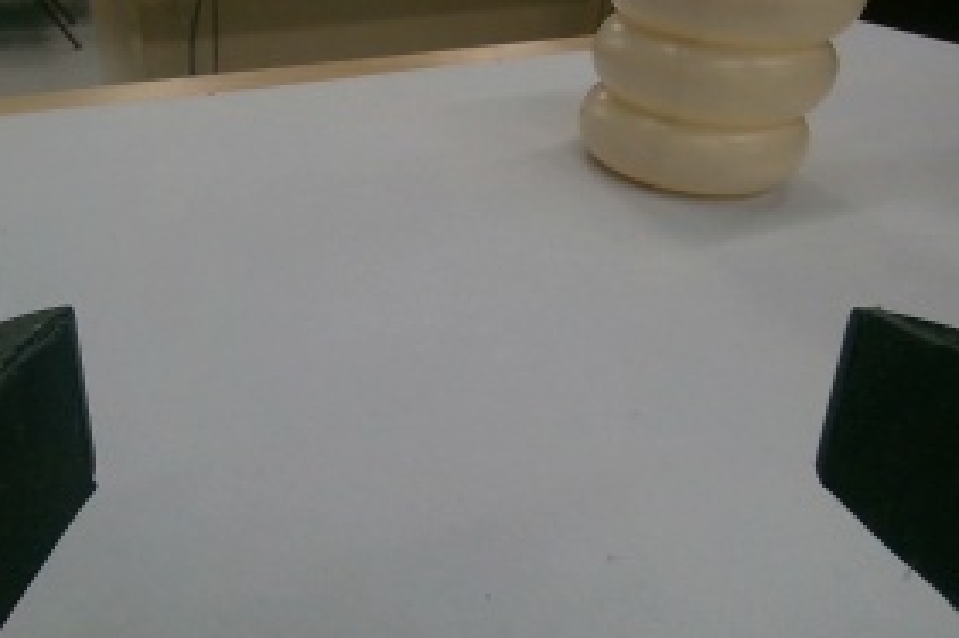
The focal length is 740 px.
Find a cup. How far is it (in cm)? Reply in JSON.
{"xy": [721, 56], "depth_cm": 29.7}
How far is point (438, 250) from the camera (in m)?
0.287
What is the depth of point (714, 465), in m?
0.196
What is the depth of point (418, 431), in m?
0.204
